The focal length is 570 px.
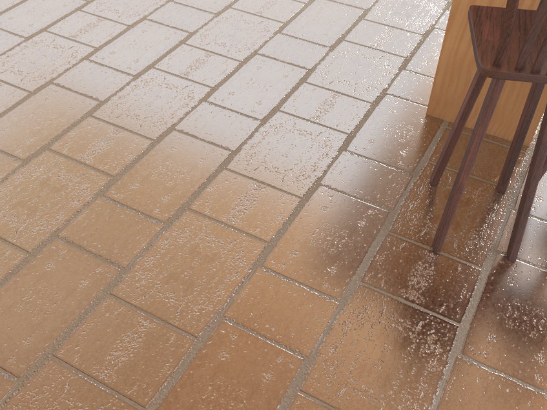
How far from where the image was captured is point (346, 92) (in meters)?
3.13

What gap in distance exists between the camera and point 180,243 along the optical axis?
238 cm

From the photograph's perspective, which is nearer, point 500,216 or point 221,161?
point 500,216

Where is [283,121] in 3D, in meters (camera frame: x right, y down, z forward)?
(0.05, -0.43, 2.95)

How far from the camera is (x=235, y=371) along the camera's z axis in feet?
6.48

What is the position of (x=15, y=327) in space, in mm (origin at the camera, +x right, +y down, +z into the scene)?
(-936, 446, 2104)

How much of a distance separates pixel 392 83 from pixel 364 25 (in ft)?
2.13

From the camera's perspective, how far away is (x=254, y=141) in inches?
112

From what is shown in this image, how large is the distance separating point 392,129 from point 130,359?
1.70m

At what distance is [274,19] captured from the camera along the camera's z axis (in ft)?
12.1

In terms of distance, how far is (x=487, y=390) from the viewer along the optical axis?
1.92 m

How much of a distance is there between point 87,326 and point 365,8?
2750 millimetres

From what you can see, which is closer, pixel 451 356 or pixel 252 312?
pixel 451 356

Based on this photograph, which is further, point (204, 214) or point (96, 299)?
point (204, 214)

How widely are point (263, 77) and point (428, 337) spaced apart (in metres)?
1.78

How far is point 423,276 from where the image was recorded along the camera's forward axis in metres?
2.26

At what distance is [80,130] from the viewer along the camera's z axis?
2.90m

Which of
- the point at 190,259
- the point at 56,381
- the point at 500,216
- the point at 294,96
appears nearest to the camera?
the point at 56,381

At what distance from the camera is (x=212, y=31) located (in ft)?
11.7

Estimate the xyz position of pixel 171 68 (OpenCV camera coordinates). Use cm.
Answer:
(-58, -78, 329)

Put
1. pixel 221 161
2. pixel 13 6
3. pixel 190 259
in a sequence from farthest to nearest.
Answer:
pixel 13 6
pixel 221 161
pixel 190 259

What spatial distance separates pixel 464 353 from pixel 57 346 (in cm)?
145

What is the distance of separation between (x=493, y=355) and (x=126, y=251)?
147 cm
